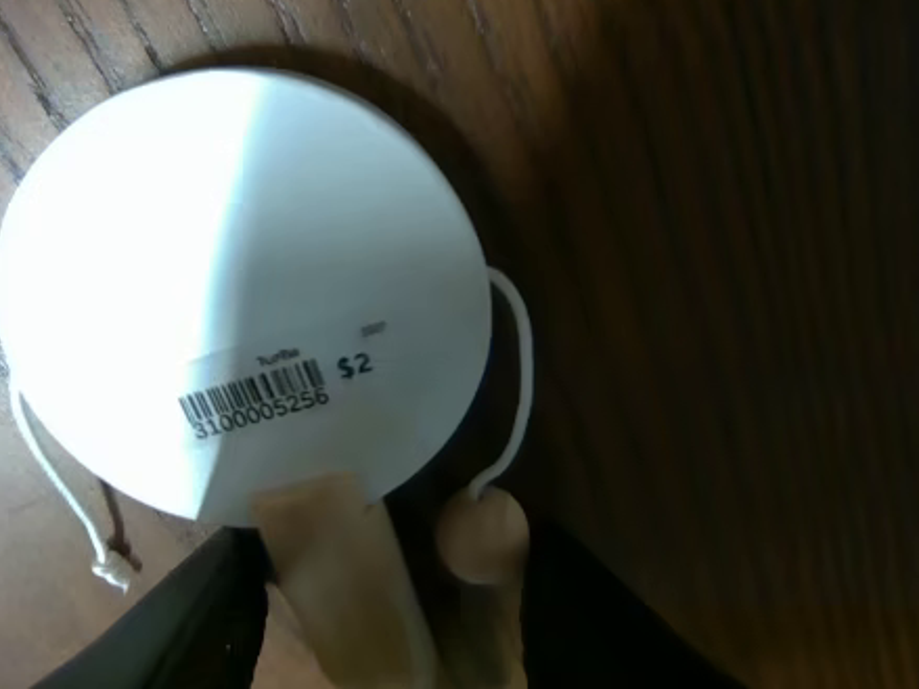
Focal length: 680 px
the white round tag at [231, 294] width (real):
5.0 cm.
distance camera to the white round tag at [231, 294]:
6.8 cm.
